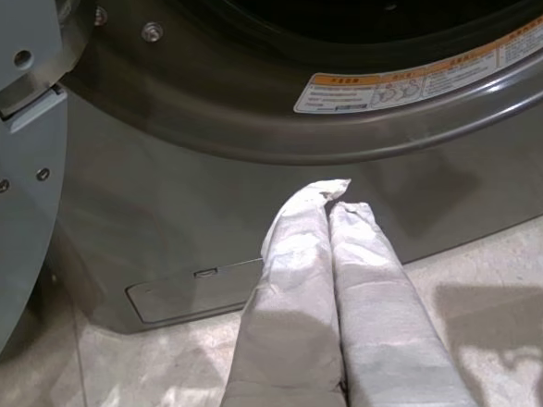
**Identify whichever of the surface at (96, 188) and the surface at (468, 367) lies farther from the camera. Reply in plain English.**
The surface at (468, 367), it's more distant.

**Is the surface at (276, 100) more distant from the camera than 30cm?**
yes

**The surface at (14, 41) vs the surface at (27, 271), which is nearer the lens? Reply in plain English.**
the surface at (14, 41)

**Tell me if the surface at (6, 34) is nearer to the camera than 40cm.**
yes

